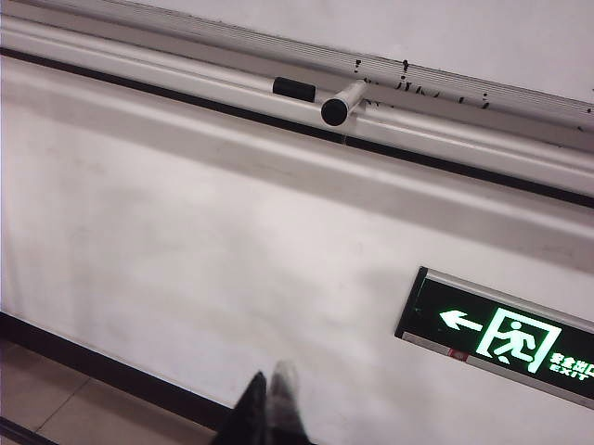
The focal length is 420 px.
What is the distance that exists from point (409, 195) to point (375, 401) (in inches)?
12.13

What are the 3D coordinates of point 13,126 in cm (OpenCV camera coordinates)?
(-36.1, -11.8, 52.8)

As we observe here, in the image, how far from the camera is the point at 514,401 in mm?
489

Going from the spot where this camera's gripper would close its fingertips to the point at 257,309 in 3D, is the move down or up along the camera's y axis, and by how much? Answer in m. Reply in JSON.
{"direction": "down", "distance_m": 0.077}

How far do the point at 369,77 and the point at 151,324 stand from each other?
48.5cm

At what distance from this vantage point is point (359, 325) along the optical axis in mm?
502

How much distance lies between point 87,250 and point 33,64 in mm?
249

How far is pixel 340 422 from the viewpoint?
598mm

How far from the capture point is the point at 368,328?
1.641 ft

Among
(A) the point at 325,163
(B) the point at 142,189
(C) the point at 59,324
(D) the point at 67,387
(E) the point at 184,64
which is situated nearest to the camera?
(E) the point at 184,64

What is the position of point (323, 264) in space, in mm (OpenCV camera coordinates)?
(24, 49, 475)

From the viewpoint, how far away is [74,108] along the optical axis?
485 millimetres

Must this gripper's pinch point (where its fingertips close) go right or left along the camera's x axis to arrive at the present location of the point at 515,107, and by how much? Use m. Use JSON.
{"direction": "right", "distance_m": 0.166}

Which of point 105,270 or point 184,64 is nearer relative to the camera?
point 184,64

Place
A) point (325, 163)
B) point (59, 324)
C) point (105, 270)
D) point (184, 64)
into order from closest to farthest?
point (184, 64)
point (325, 163)
point (105, 270)
point (59, 324)

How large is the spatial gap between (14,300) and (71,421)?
0.244m

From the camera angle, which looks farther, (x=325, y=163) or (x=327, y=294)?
(x=327, y=294)

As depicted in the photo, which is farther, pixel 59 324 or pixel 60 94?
pixel 59 324

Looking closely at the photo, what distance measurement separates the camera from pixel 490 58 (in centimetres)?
30.8

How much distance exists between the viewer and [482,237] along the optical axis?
397 mm

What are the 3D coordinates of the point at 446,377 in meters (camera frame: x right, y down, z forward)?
(0.172, 0.186, 0.504)

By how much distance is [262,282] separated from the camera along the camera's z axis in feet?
1.705

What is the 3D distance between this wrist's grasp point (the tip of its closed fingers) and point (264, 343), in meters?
0.493

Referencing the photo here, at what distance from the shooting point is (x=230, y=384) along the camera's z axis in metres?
0.638

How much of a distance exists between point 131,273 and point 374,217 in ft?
1.181

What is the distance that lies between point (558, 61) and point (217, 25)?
264 millimetres

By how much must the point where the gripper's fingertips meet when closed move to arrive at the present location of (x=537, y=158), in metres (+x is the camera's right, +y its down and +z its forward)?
(0.176, -0.081, 0.205)
